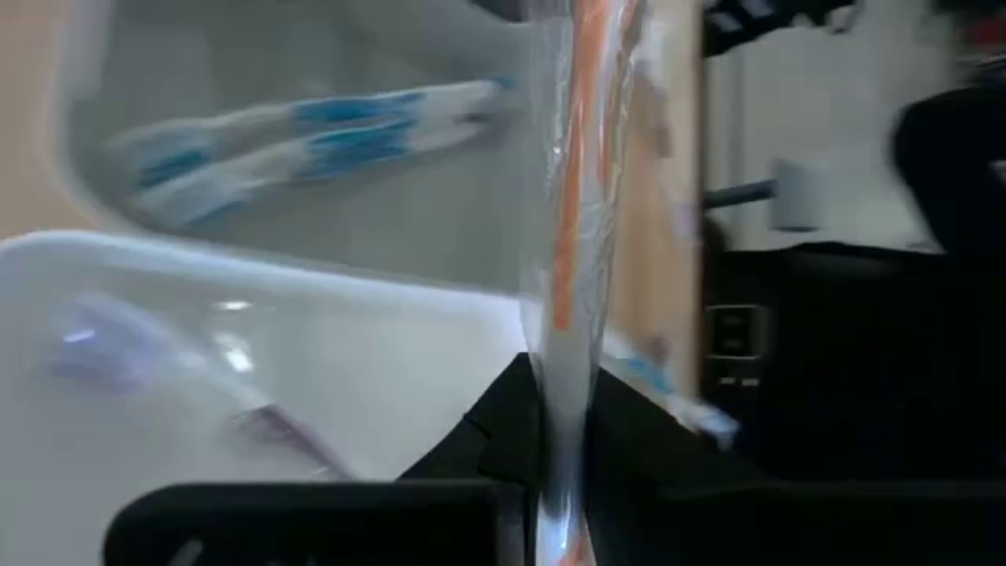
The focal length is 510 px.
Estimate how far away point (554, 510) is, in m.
0.078
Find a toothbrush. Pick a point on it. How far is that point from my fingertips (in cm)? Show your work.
Where the fingertips would meet: pixel (554, 376), depth: about 11.0 cm
Toothbrush: pixel (165, 148), depth: about 17.7 cm
Forward = object depth - fingertip depth = 17.7 - 11.0 = 6.7 cm
Right of the fingertips: about -13.0 cm
Down from the fingertips: about -6.8 cm
Straight-line distance = sqrt(forward^2 + right^2 + down^2) = sqrt(6.7^2 + (-13.0)^2 + (-6.8)^2) = 16.1 cm
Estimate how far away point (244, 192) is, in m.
0.208
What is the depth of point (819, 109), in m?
2.223
